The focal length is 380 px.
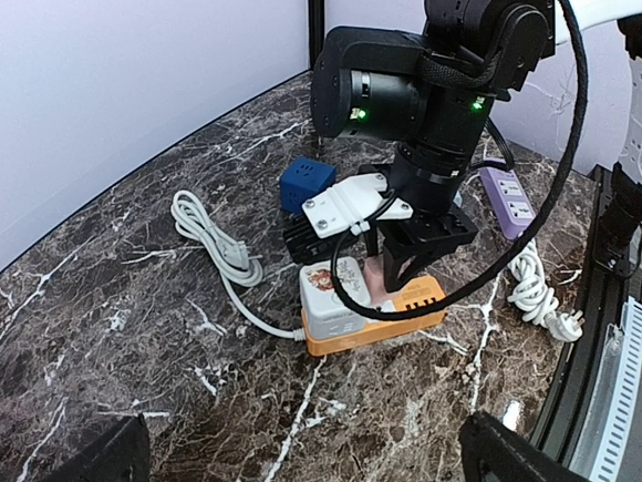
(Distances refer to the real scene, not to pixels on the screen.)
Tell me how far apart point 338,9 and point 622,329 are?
2.870ft

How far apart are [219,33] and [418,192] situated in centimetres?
60.0

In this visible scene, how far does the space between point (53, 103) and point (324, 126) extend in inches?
19.26

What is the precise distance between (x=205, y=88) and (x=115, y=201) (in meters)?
0.297

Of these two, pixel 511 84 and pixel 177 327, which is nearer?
pixel 511 84

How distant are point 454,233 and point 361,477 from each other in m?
0.234

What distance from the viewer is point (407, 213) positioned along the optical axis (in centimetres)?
27.8

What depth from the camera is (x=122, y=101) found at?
1.827 ft

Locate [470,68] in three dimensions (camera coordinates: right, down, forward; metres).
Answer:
(0.091, -0.103, 0.201)

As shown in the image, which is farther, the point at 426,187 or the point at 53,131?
the point at 53,131

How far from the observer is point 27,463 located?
277mm

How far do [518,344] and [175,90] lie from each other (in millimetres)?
691

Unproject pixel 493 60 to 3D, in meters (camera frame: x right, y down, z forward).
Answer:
(0.101, -0.104, 0.189)

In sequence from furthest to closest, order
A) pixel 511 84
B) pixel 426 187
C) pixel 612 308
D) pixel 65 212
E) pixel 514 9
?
pixel 65 212
pixel 612 308
pixel 426 187
pixel 511 84
pixel 514 9

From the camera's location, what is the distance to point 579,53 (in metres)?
0.159

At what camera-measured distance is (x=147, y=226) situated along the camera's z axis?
0.519m

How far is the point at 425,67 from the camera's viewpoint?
0.202m

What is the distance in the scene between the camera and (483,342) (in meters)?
0.399

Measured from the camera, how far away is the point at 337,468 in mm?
312

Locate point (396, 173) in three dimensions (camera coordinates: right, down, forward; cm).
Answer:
(5.7, -5.1, 28.0)

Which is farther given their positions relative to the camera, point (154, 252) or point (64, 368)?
point (154, 252)

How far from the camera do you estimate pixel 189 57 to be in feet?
2.065

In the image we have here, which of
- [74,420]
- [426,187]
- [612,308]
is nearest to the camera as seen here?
[426,187]
